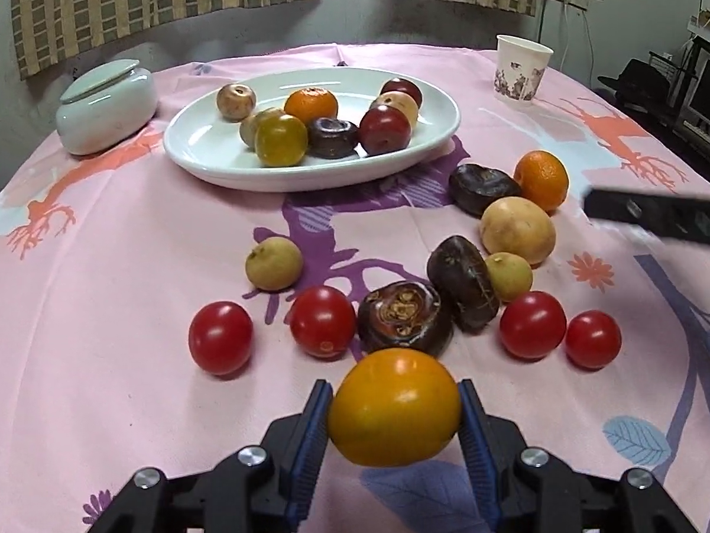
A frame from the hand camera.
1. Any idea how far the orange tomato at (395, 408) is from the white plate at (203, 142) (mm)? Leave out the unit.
294
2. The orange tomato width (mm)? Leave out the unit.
39
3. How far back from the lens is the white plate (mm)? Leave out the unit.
271
